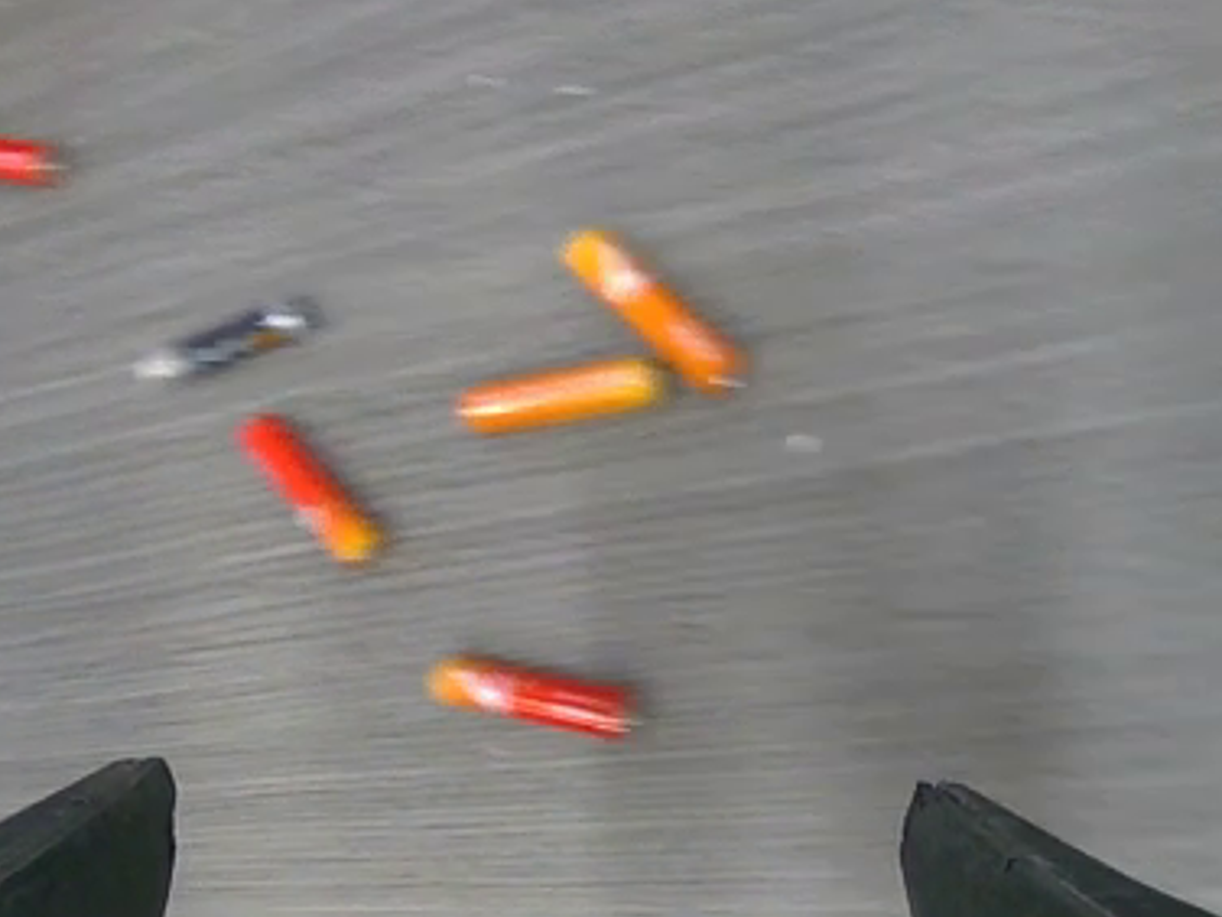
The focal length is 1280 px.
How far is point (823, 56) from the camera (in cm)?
24.4
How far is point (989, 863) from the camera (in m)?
0.121
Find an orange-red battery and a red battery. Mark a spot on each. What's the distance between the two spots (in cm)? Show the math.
Orange-red battery: at (274, 443), depth ≈ 28.6 cm
Red battery: at (463, 681), depth ≈ 26.5 cm
Gap across the image ≈ 6.9 cm
Depth gap = 28.6 - 26.5 = 2.1 cm
Distance = sqrt(gap across the image^2 + depth gap^2) = sqrt(6.9^2 + 2.1^2) = 7.2 cm
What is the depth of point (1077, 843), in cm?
22.7
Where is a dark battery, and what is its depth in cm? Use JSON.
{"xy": [261, 330], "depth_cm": 28.7}
